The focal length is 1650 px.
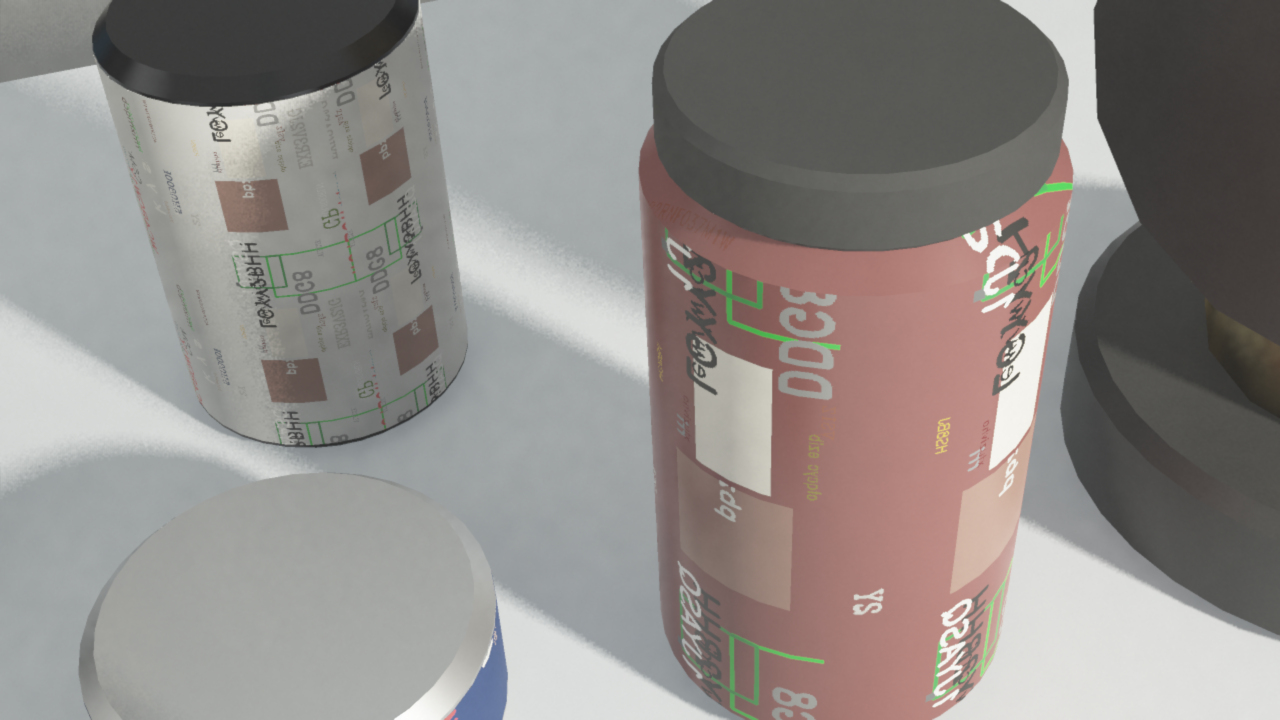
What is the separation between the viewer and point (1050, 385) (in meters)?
0.427

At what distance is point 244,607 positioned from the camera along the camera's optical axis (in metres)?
0.336

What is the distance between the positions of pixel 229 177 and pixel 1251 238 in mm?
215

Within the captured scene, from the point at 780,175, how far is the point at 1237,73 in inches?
4.31

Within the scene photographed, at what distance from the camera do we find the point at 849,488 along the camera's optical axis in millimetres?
291

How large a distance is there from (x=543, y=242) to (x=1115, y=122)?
0.627ft

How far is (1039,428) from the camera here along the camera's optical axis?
41.5 centimetres

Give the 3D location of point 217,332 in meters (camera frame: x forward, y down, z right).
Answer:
(0.396, -0.007, -0.102)

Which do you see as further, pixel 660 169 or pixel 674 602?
pixel 674 602

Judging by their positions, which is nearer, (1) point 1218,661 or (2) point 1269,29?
(2) point 1269,29

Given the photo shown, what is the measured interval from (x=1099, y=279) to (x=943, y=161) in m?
0.164

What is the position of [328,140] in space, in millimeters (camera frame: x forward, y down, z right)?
(360, -48, -68)

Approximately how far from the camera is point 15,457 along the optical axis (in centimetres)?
42.3

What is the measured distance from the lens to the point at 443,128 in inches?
20.87

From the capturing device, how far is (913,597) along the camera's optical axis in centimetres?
31.3

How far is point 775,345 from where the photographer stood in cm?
27.3

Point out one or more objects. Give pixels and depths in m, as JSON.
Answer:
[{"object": "jar", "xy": [847, 341], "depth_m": 0.268}]

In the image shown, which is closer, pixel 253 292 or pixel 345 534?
pixel 345 534
